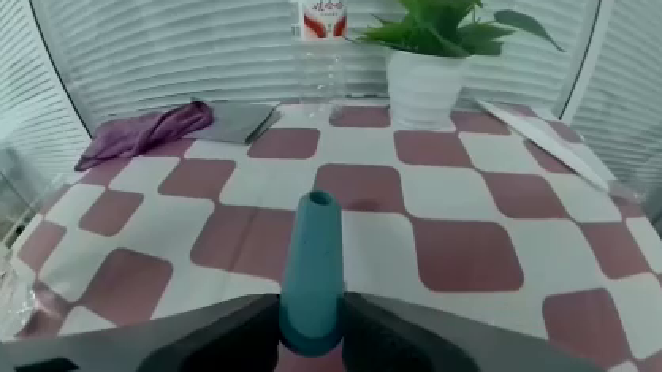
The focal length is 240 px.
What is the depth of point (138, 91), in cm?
42.7
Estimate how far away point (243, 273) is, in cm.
16.7
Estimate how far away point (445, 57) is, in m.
0.213
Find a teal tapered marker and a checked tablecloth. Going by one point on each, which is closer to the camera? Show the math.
Teal tapered marker: at (315, 250), depth ≈ 11.7 cm
Checked tablecloth: at (475, 250), depth ≈ 16.1 cm
Depths: 11.7 < 16.1
Answer: teal tapered marker
